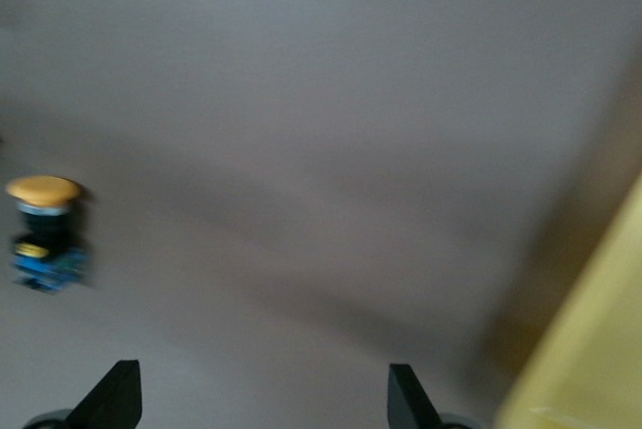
Operator: With the yellow tray seen at (574, 396) fixed, is moving the gripper to the right what it would take to align them?
a) No
b) Yes
Robot: b) Yes
Operator: is the yellow tray seen at (574, 396) down or up from the yellow-capped button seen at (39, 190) in the photo? choose one
a) up
b) down
Robot: b) down
Operator: is the yellow-capped button on the right of the claw?
a) No
b) Yes
Robot: a) No
Operator: If the gripper moves 200 mm straight forward, do its fingertips undershoot the position level with the yellow tray seen at (574, 396)?
a) No
b) Yes
Robot: a) No
